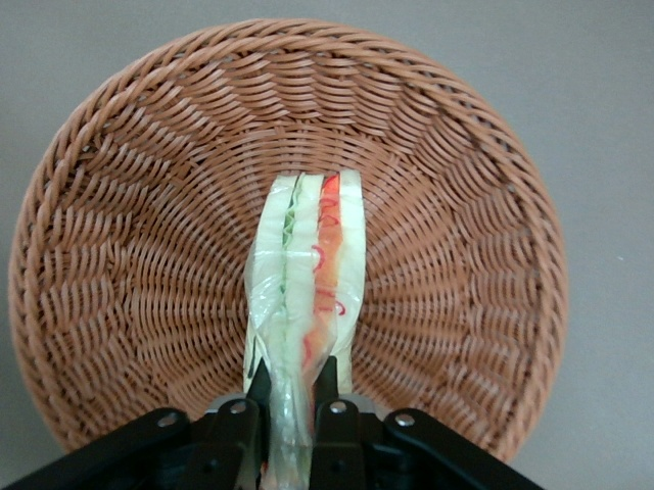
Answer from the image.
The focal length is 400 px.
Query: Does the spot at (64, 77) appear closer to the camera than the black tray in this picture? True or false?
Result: This image doesn't seem to have a black tray in it.
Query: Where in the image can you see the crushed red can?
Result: I can't find the crushed red can in this picture.
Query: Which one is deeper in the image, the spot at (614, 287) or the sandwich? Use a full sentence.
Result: From the camera's viewpoint, the farther of the sandwich and the spot at (614, 287) is the spot at (614, 287).
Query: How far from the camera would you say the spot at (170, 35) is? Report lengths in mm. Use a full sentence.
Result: Seen from the camera, the spot at (170, 35) lies at a depth of 241 millimeters.
